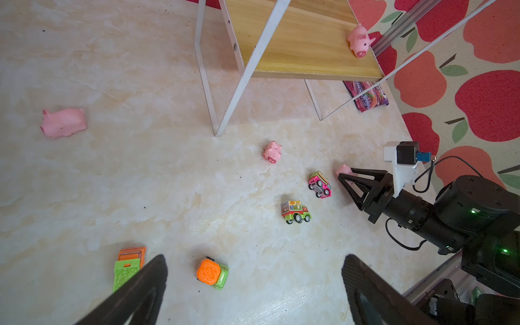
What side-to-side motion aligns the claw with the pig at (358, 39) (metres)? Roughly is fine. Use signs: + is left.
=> -0.18
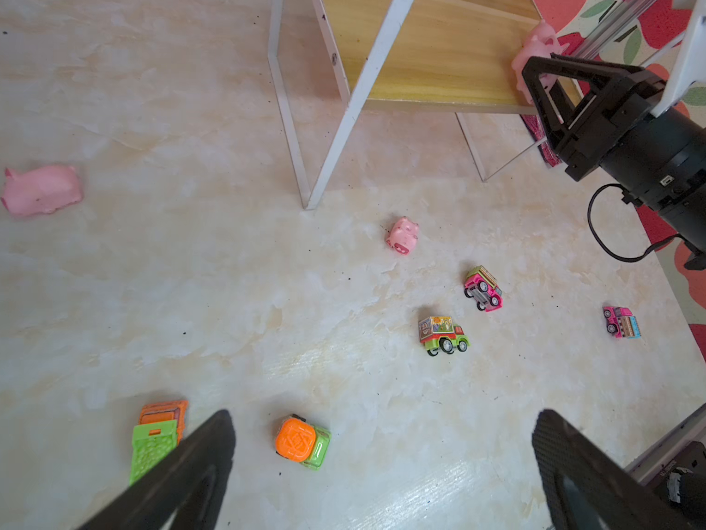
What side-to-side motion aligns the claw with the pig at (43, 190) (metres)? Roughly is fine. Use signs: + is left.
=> 0.26
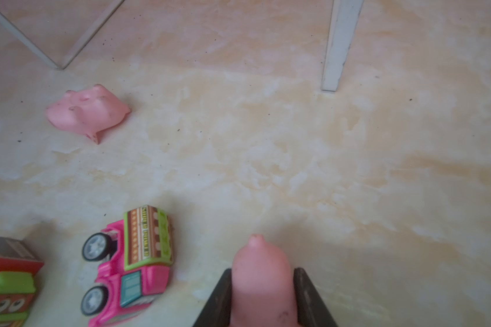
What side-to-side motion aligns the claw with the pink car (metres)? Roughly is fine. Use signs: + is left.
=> 0.06
